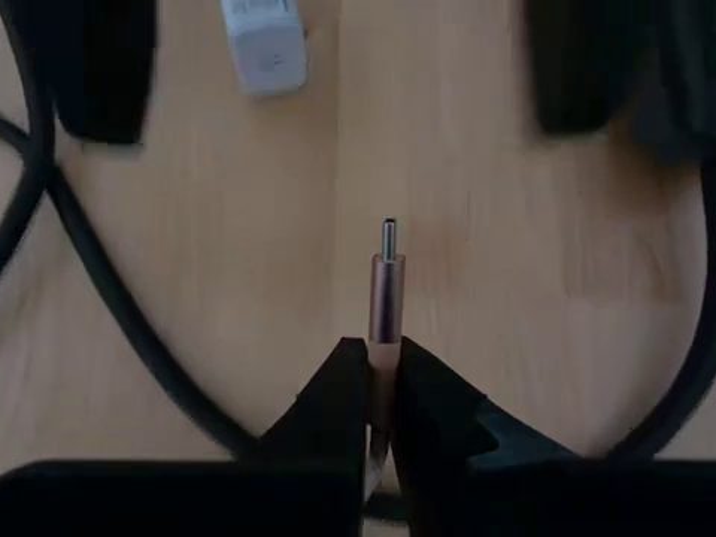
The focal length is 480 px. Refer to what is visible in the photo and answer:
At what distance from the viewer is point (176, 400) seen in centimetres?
17.0

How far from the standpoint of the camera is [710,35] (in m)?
0.184

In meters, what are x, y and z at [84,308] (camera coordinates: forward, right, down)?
(0.182, -0.107, 0.015)

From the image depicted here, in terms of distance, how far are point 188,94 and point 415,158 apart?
4.07 inches

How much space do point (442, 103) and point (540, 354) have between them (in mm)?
112

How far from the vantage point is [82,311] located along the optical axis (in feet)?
0.595

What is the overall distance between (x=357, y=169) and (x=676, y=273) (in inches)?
5.27

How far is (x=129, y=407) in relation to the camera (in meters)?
0.173

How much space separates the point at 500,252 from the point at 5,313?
0.197 metres

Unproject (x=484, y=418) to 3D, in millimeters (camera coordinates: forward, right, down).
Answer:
(69, 18, 21)

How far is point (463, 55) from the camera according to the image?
0.221 m

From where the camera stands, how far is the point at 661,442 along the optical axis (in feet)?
0.573

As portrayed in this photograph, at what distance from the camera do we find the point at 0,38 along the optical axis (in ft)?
0.692

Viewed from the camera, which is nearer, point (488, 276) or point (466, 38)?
point (488, 276)

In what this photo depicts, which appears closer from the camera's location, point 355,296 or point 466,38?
point 355,296

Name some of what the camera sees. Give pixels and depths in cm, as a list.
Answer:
- small white adapter [266, 42]: 17.9 cm

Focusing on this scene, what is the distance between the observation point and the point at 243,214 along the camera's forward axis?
19.5 cm

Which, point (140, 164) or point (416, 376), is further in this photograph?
point (140, 164)
